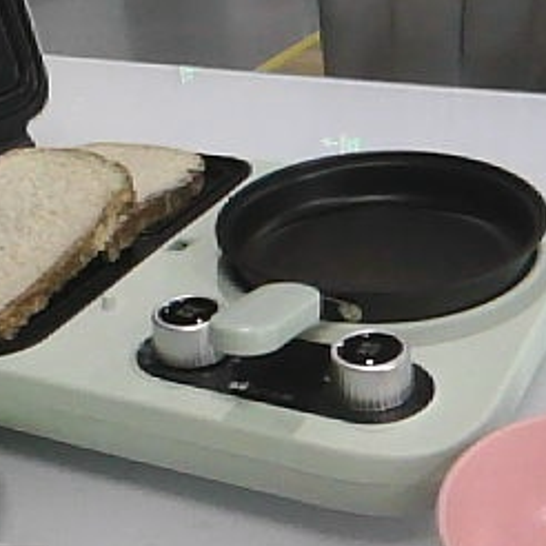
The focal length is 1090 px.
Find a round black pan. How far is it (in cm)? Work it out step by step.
Location: (405, 234)
Endpoints: (218, 236), (542, 236)
Apparent size = 542 - 218 = 324 px
Physical size ≈ 15.7 cm
Depth = focal length · physical size / apparent size = 1090 · 15.7 / 324 = 52.8 cm
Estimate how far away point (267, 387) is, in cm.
44.8
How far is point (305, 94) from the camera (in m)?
0.96
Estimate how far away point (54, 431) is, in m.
0.48
